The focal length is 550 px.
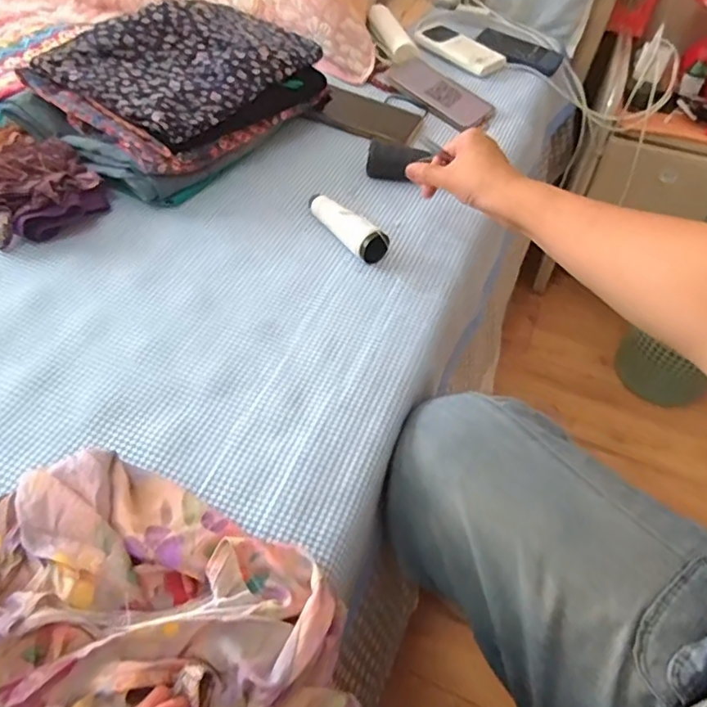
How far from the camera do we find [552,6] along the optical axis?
99.3 cm

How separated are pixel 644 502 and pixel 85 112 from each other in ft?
2.20

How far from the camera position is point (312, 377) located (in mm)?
506

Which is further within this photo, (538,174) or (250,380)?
(538,174)

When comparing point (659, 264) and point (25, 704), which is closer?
point (25, 704)

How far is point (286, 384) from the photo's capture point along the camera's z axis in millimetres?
499

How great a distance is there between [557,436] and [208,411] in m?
0.30

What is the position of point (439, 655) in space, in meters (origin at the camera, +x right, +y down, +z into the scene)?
(0.122, 0.433, 0.808)

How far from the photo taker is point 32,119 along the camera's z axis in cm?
61.8

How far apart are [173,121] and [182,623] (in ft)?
1.61

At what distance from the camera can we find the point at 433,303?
1.886 feet

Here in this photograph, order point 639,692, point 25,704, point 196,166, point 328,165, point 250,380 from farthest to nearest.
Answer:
point 328,165, point 196,166, point 250,380, point 639,692, point 25,704

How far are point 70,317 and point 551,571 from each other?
0.47 meters

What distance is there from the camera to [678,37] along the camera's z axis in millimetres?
1192

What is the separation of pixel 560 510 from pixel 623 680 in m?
0.12

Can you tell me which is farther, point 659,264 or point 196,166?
point 196,166

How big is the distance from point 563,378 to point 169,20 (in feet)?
3.13

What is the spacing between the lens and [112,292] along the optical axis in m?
0.54

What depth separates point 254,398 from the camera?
0.49 metres

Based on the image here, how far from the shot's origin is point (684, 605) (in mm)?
401

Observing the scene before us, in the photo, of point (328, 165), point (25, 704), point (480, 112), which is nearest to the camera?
point (25, 704)

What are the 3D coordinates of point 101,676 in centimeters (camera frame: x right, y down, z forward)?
(-13.9, 17.8, 31.1)

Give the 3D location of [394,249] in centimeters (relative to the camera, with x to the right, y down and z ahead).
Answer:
(4.6, -11.5, 61.1)
